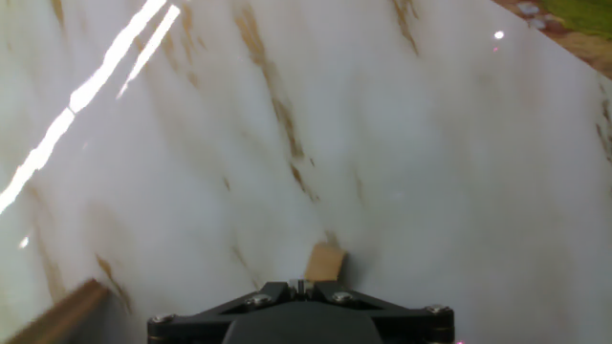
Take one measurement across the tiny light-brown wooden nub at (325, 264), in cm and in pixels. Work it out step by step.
True size ~ 1.9 cm
Edges: (310, 259), (340, 269)
Apparent size = sqrt((340 - 310)**2 + (269 - 259)**2) = 32 px
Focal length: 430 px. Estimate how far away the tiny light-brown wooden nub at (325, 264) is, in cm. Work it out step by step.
Distance from the camera = focal length * true size / apparent size = 430 * 1.9 / 32 = 25.5 cm
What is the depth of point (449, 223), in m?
0.257
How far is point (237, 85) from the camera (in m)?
0.281
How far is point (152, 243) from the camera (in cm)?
28.8
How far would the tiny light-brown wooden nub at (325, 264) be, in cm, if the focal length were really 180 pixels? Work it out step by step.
Distance from the camera = focal length * true size / apparent size = 180 * 1.9 / 32 = 10.7 cm
